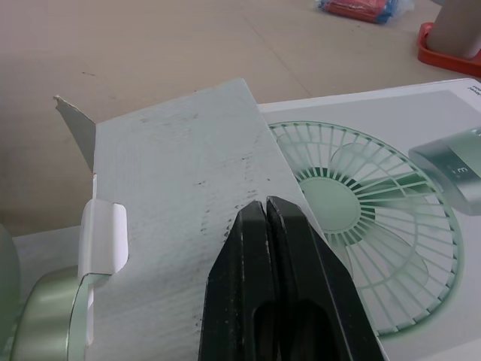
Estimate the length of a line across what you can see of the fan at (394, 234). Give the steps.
Physical size ≈ 9.8 cm
Edge pixels: (335, 125), (435, 311)
Size in pixels = √((435 - 335)² + (311 - 125)²) = 211 px
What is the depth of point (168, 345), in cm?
8.3
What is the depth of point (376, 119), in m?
0.169
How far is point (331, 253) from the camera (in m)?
0.072
